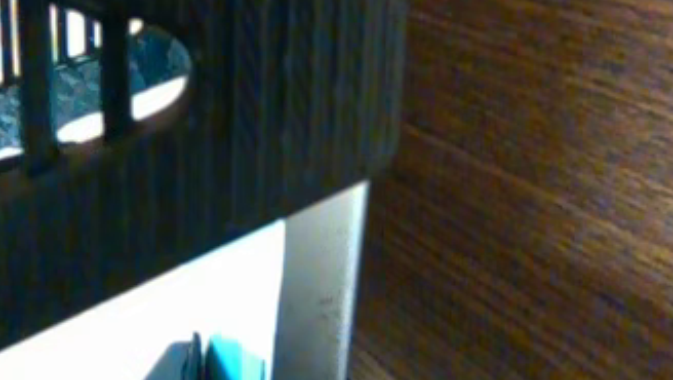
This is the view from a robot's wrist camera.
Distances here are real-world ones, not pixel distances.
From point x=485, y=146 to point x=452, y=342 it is 2.8 cm.
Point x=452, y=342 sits 9.7 cm from the camera.
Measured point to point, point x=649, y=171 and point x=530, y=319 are 2.4 cm apart.
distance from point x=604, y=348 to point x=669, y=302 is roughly 1.0 cm
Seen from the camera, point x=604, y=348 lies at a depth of 8.2 cm.
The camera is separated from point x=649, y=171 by 7.4 cm.
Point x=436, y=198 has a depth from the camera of 9.5 cm.
